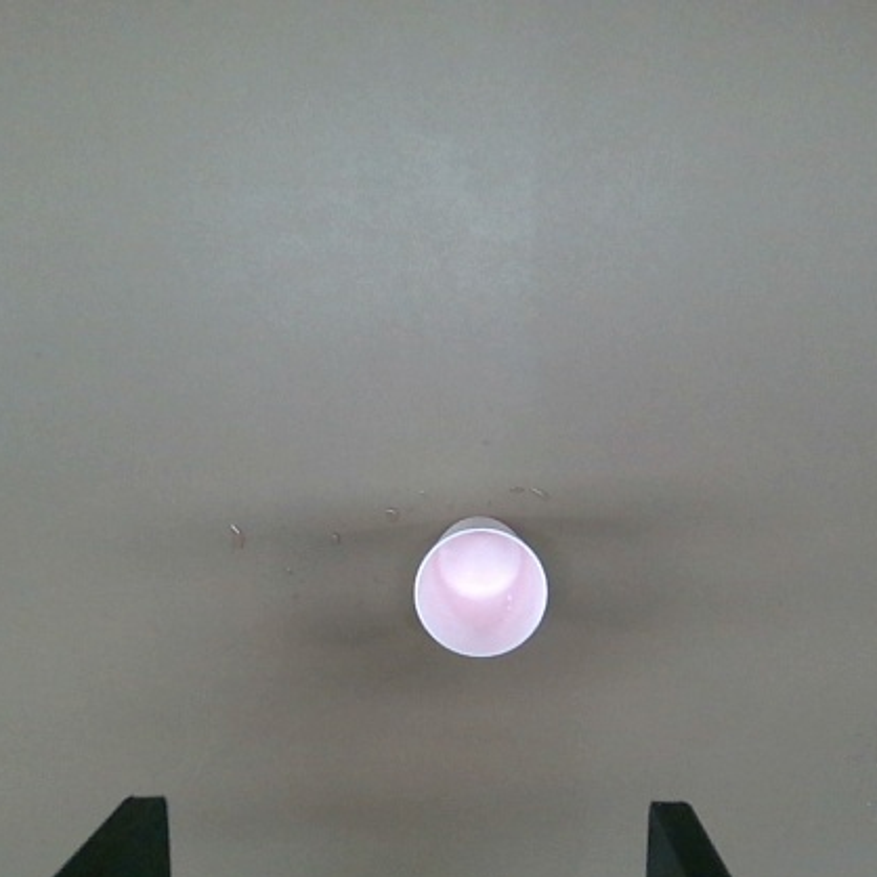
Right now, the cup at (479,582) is 15.1 in from the gripper tips.
